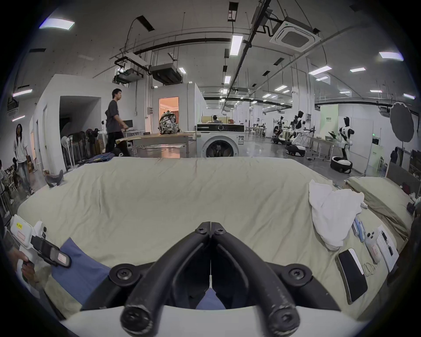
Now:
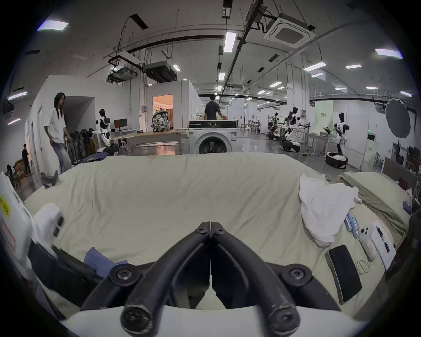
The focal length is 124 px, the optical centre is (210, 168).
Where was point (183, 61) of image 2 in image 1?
[189, 64]
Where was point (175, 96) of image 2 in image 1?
[181, 98]
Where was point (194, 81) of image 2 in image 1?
[200, 84]
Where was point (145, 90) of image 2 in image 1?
[151, 92]
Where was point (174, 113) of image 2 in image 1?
[180, 115]
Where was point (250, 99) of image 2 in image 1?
[255, 102]
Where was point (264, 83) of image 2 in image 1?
[269, 86]
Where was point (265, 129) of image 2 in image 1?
[270, 133]
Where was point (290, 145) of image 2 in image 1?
[295, 149]
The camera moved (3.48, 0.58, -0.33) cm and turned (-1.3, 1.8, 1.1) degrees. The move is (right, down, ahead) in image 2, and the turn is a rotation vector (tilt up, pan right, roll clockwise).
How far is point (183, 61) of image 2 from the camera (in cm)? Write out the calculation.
Match in image 1: (189, 64)
Lens distortion: too large to triangulate
Estimated depth ≈ 568.0 cm
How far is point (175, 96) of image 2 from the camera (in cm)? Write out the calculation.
Match in image 1: (181, 98)
Lens distortion: too large to triangulate
Estimated depth ≈ 550.0 cm
